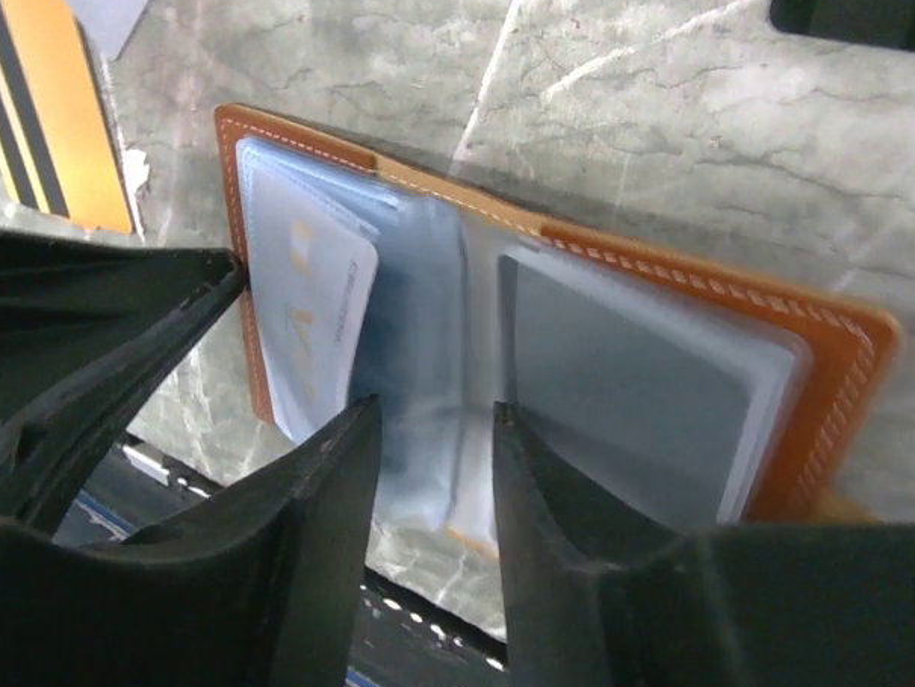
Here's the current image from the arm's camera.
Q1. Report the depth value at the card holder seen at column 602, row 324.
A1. The card holder seen at column 602, row 324 sits about 12.4 centimeters away.

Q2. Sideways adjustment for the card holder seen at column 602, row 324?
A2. It comes to 3.3 centimeters right.

